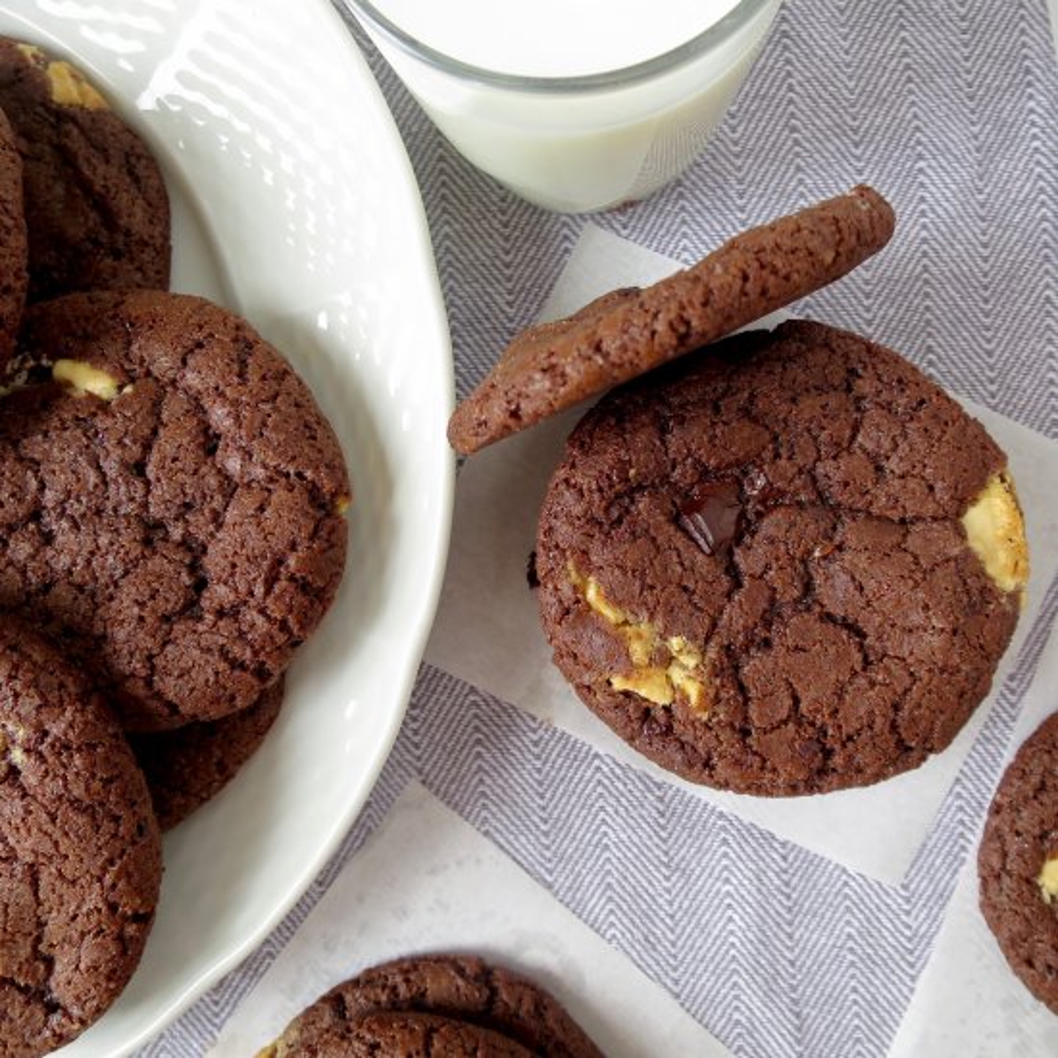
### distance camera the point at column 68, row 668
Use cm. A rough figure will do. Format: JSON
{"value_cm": 33}

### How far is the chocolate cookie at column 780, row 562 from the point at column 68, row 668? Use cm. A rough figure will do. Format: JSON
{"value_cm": 12}

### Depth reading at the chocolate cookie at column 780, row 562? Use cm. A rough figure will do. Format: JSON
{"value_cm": 33}

